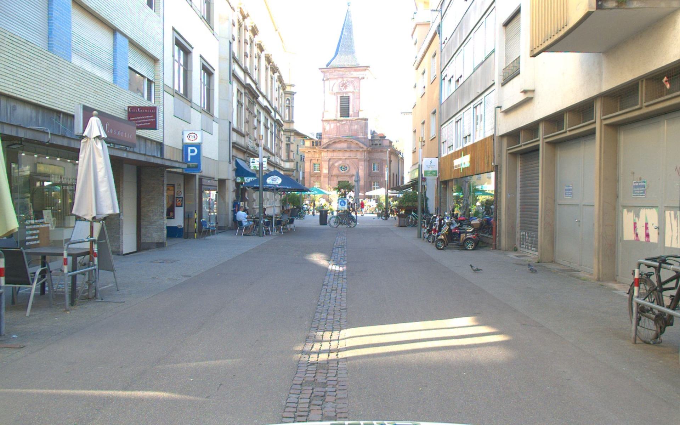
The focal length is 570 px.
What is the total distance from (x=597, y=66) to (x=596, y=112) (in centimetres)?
92

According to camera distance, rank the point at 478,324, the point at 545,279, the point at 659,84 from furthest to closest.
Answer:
the point at 545,279 → the point at 659,84 → the point at 478,324

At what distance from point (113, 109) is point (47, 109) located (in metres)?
3.27

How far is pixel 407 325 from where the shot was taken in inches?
298

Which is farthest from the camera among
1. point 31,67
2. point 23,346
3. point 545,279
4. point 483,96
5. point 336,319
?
point 483,96

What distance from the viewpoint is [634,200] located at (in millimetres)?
11248

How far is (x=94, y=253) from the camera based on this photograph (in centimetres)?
889

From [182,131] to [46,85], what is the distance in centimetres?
1012

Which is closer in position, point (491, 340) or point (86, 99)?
point (491, 340)

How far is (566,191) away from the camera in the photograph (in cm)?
1481

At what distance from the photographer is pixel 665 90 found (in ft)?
32.7

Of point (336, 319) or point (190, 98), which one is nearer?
point (336, 319)

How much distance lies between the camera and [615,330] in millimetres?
7156

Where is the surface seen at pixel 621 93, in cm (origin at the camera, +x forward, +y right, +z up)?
(1144, 551, 220)

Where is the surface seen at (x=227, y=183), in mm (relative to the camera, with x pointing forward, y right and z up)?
(29986, -6177, 1252)

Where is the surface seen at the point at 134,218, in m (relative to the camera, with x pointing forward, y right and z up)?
(18.59, -6.86, -0.30)

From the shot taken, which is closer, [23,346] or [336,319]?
[23,346]

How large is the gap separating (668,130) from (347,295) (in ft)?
20.7

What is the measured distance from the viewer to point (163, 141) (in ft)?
62.2

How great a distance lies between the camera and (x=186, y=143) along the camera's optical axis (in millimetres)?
21660

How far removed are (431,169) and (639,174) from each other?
2027cm

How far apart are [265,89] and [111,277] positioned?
110 ft

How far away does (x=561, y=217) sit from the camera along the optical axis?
49.9 ft
